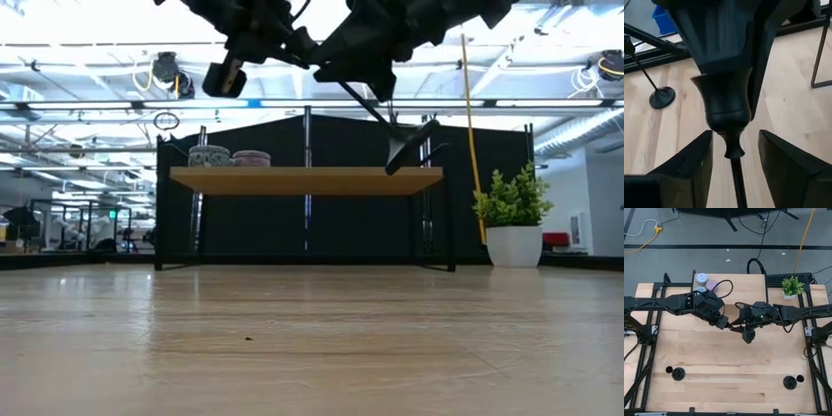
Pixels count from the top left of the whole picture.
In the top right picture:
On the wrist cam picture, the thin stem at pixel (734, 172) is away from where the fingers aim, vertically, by 1.4 cm down.
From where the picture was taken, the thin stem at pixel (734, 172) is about 10.0 cm away.
